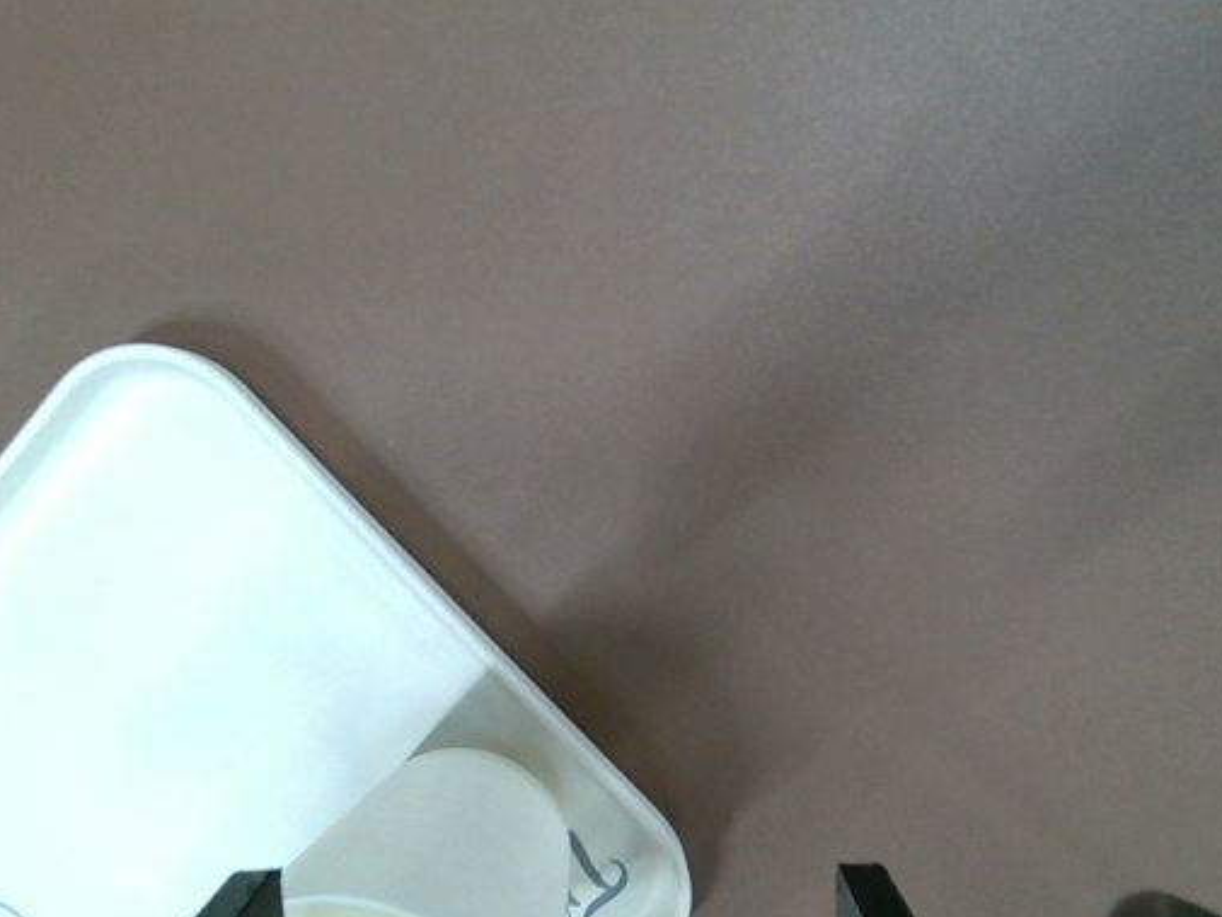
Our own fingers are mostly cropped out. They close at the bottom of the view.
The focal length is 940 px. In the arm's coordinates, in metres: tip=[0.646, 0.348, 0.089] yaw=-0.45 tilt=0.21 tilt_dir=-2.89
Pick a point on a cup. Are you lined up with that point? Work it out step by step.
Cup: at (427, 901)
Where the gripper would land: (632, 683)
Error right in the picture ≈ -0.027 m
Error up in the picture ≈ -0.010 m
Picture right, in the arm's axes = (cos(yaw), sin(yaw)) = (cos(-0.45), sin(-0.45)) = (0.900, -0.435)
Picture up, in the arm's axes = (-sin(yaw), cos(yaw)) = (0.435, 0.900)
Move = error right × picture right + error up × picture up = -0.027 × (0.900, -0.435) + (-0.010) × (0.435, 0.900) = (-0.029, 0.003) m
Target = tip + move = (0.646, 0.348) + (-0.029, 0.003) = (0.617, 0.351) m
Length of the move = √((-0.029)² + 0.003²) = 0.029 m
Lined up (within 0.02 m)? 0.029 ≥ 0.02, so no
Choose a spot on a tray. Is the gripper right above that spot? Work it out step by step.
Tray: at (158, 652)
Where the gripper would land: (632, 683)
Error right in the picture ≈ -0.133 m
Error up in the picture ≈ 0.006 m
Picture right, in the arm's axes = (cos(yaw), sin(yaw)) = (cos(-0.45), sin(-0.45)) = (0.900, -0.435)
Picture up, in the arm's axes = (-sin(yaw), cos(yaw)) = (0.435, 0.900)
Move = error right × picture right + error up × picture up = -0.133 × (0.900, -0.435) + 0.006 × (0.435, 0.900) = (-0.117, 0.063) m
Target = tip + move = (0.646, 0.348) + (-0.117, 0.063) = (0.529, 0.411) m
Length of the move = √((-0.117)² + 0.063²) = 0.133 m
Lined up (within 0.02 m)? 0.133 ≥ 0.02, so no
